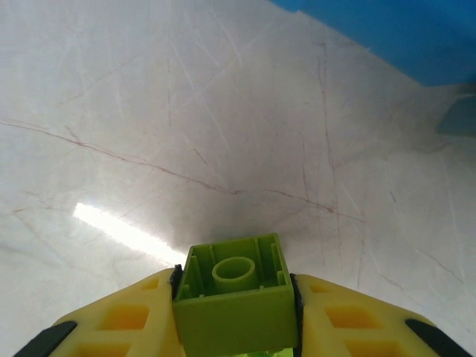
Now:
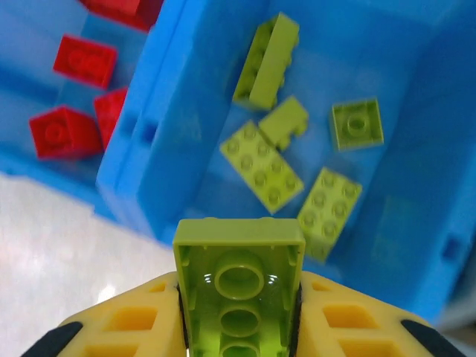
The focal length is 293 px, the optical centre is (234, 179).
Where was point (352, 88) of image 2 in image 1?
out of view
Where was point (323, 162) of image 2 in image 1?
out of view
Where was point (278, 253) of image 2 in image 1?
moved
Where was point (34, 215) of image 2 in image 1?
out of view
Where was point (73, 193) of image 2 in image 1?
out of view
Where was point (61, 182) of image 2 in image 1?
out of view
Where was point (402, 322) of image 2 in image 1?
on the gripper
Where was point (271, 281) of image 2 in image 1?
moved
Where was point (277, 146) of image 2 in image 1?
out of view
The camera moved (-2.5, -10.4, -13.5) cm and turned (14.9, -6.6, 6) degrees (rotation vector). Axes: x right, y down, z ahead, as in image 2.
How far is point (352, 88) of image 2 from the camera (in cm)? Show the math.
Same point in image 1: out of view, so can't triangulate
Depth by eye ~ 23.0 cm
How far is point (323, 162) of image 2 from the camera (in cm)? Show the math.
Same point in image 1: out of view, so can't triangulate
Depth by eye ~ 23.2 cm
